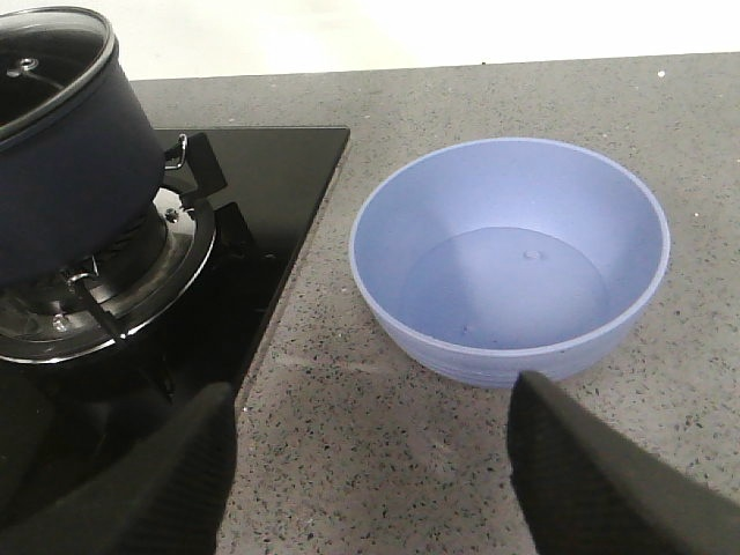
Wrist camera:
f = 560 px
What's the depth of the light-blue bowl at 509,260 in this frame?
~338 millimetres.

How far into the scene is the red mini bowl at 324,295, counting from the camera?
Not found.

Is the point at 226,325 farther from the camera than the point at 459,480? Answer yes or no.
Yes.

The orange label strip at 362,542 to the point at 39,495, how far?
No orange label strip in this image.

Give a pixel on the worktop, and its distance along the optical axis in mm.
463,464, 271 millimetres

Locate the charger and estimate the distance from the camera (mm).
Not in this picture.

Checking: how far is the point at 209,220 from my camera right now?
~414 millimetres.

